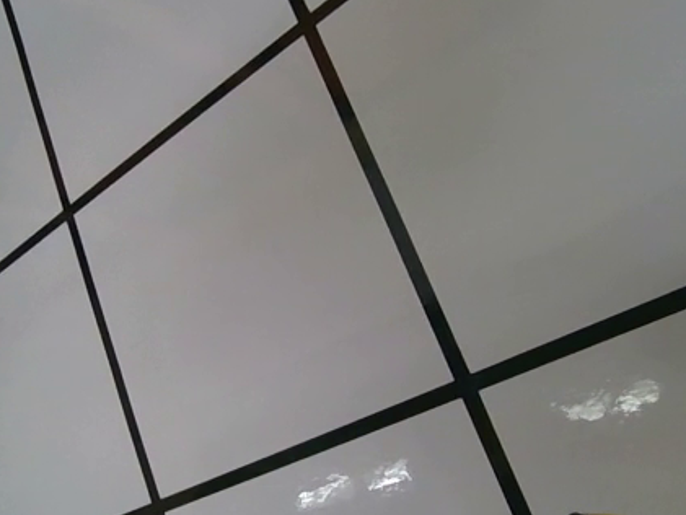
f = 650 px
How far off is the point at <36, 367> from the point at <404, 476>? [mm] Answer: 135
How far off is the point at <80, 424> from the point at <328, 404>? [mm] Answer: 91
How far off is the point at <369, 176> from the point at <621, 374>? [mm] Answer: 71
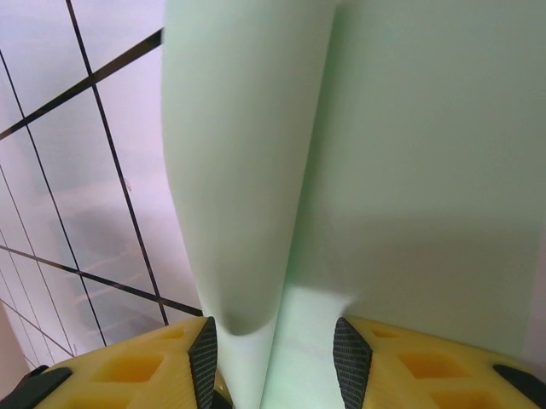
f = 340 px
How far off is the point at <194, 14> from the point at <323, 60>? [mm] Answer: 39
How far off is the point at <235, 130> from the point at <461, 232>? [mm] Answer: 58
How far off is the point at <275, 385> from the point at <176, 75>? [mm] Answer: 109
